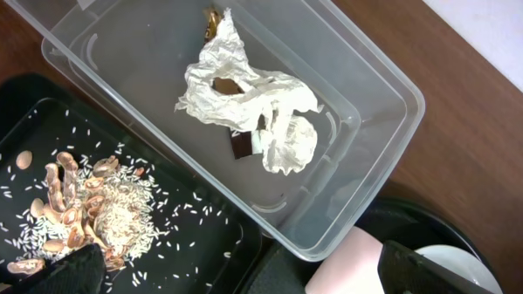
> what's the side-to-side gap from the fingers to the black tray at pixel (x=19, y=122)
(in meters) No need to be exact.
Seen from the wrist camera, the black tray at pixel (x=19, y=122) is offset from the fingertips by 0.22 meters left.
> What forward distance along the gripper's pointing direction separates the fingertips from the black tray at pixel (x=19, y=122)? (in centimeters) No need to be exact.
The axial distance from the jaws to the black tray at pixel (x=19, y=122) is 19 centimeters.
